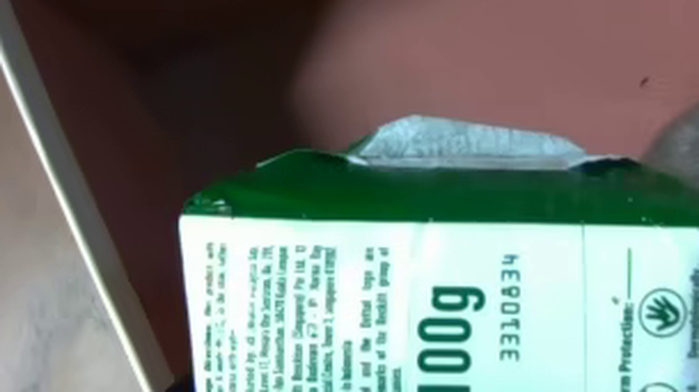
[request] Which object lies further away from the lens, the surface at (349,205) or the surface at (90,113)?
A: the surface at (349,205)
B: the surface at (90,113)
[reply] B: the surface at (90,113)
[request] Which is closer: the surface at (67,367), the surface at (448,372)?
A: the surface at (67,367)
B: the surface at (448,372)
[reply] B: the surface at (448,372)
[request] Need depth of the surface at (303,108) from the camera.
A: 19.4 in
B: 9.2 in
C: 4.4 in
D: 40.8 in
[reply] B: 9.2 in
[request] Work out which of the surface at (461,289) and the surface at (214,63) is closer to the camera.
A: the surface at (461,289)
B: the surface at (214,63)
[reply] A: the surface at (461,289)
